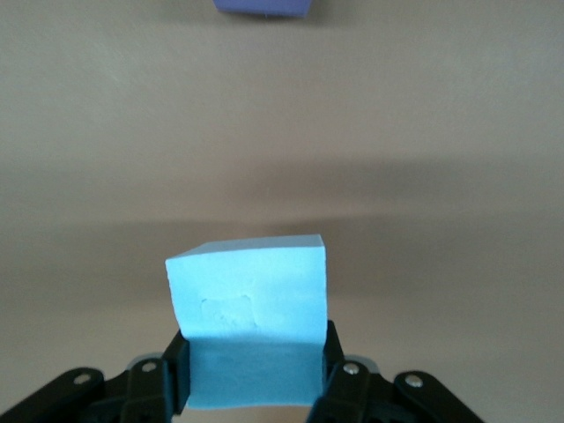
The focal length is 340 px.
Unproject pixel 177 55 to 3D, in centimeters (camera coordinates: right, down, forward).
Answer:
(-7.2, -10.6, 22.8)

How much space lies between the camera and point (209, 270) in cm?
13.0

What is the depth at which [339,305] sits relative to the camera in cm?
28.3

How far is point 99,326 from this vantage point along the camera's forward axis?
0.275 meters

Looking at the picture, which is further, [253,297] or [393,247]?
[393,247]

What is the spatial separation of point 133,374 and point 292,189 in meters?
0.171

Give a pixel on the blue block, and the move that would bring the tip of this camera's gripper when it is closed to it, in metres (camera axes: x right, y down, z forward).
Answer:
(251, 313), offset (-0.002, -0.021, -0.033)

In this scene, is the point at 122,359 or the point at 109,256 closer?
the point at 109,256

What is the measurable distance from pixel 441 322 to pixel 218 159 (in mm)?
231

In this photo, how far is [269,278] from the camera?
5.08 inches

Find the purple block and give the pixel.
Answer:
(262, 7)

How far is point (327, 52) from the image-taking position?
0.233m

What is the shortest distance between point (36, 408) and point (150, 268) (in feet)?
0.572

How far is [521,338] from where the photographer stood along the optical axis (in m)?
0.301

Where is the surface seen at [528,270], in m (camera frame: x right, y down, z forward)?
(0.205, 0.049, 0.284)

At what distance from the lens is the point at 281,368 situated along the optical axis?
0.133 meters

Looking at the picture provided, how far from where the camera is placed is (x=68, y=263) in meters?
0.260

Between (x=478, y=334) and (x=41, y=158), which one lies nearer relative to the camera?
(x=41, y=158)

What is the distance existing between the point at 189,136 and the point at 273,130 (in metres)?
0.060
